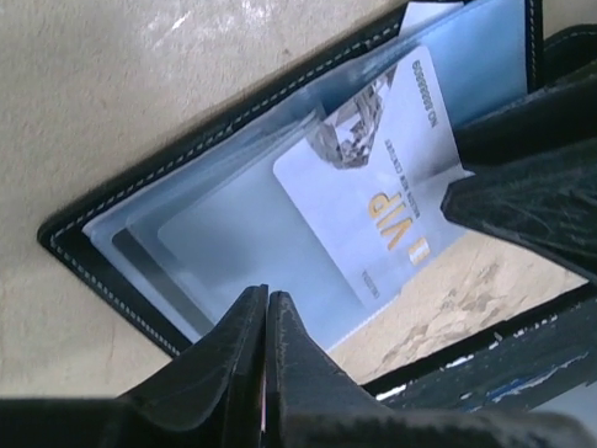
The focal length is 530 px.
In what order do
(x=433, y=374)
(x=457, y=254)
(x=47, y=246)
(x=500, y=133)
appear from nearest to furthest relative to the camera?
(x=47, y=246)
(x=500, y=133)
(x=457, y=254)
(x=433, y=374)

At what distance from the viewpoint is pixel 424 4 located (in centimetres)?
14.2

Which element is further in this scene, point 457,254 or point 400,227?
point 457,254

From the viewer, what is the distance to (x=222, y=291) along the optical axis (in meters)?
0.173

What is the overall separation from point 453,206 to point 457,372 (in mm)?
179

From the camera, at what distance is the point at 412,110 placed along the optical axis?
0.506 ft

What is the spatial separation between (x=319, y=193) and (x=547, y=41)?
0.310 feet

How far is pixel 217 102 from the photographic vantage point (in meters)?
0.138

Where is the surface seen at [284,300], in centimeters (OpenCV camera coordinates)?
(-0.3, 1.9, 13.1)

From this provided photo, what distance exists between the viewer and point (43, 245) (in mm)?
138

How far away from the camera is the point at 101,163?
134 millimetres

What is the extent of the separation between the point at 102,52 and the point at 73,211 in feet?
0.140

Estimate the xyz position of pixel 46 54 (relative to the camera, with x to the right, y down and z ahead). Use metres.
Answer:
(-0.055, -0.037, 0.113)

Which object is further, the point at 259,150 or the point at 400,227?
the point at 400,227

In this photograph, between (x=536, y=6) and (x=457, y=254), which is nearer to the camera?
(x=536, y=6)

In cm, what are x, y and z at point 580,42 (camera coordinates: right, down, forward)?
(9.6, -6.2, 17.7)

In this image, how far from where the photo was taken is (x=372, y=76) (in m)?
0.146

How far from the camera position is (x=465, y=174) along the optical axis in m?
0.180

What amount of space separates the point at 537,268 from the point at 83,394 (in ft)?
0.737

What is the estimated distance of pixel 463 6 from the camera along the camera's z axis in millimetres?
147

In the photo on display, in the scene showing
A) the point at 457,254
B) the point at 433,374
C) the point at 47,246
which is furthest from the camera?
the point at 433,374

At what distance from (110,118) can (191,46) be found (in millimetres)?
27

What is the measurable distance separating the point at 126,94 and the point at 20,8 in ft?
0.093
